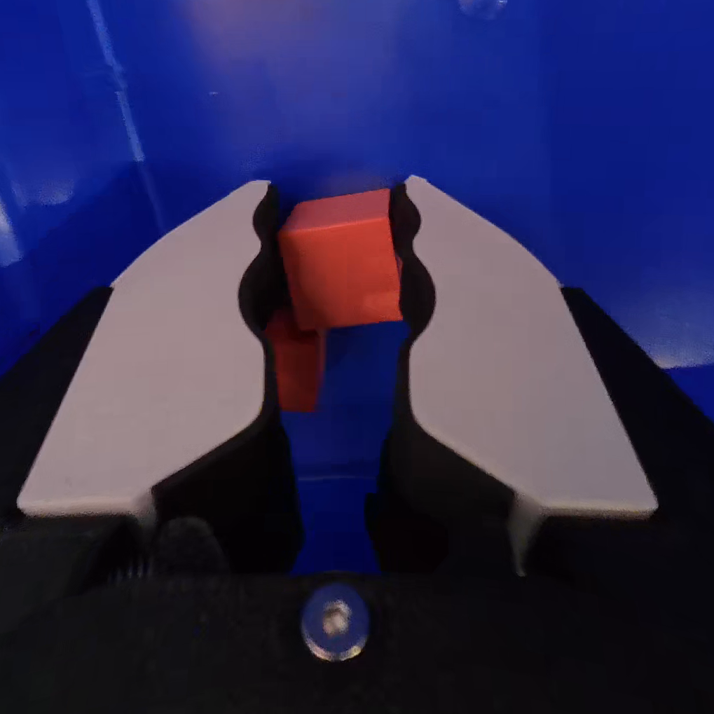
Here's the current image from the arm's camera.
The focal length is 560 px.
<question>What's the distance from my viewpoint to the blue box at pixel (609, 71) (centimeters)? Just the number.</question>
<answer>11.9</answer>
<question>How far do you reckon pixel (450, 209) is from the blue box at pixel (609, 71) (centimeters)? Just the number.</question>
<answer>5.4</answer>
<question>Which one is deeper in the image, pixel (611, 509) or pixel (319, 284)?</question>
<answer>pixel (319, 284)</answer>
<question>closer one? pixel (76, 331) / pixel (450, 209)</question>
<answer>pixel (76, 331)</answer>
<question>How far is pixel (537, 497) from me, looking through this camera (centimeters)? Just the number.</question>
<answer>6.8</answer>
<question>Is pixel (69, 208) less than 20 cm from the camera? Answer yes or no.</question>
<answer>yes</answer>
<question>Please report the distance between the lens and pixel (652, 306). Report lengths in centimeters. Just the number.</question>
<answer>15.0</answer>
